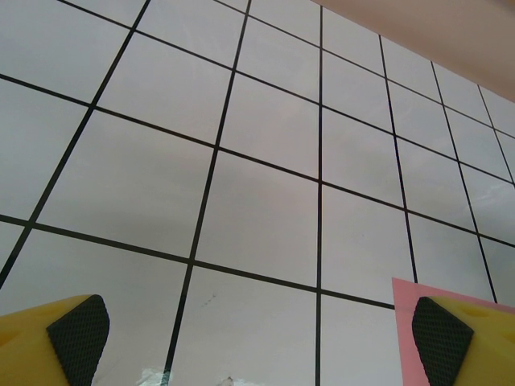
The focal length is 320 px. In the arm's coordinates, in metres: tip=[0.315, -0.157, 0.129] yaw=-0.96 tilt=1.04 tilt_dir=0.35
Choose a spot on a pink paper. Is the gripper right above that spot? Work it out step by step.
Pink paper: at (406, 291)
Going straight down, the gripper lands at: (180, 343)
Gap right in the picture ≈ 0.188 m
Gap up in the picture ≈ 0.047 m
Picture right, in the arm's axes = (cos(yaw), sin(yaw)) = (cos(-0.96), sin(-0.96)) = (0.574, -0.819)
Picture up, in the arm's axes = (-sin(yaw), cos(yaw)) = (0.819, 0.574)
Move = gap right * picture right + gap up * picture up = 0.188 * (0.574, -0.819) + 0.047 * (0.819, 0.574) = (0.146, -0.127) m
Goal = tip + move = (0.315, -0.157) + (0.146, -0.127) = (0.461, -0.284) m
Length of the move = sqrt(0.146^2 + (-0.127)^2) = 0.194 m
Lined up (within 0.02 m)? 0.194 >= 0.02, so no
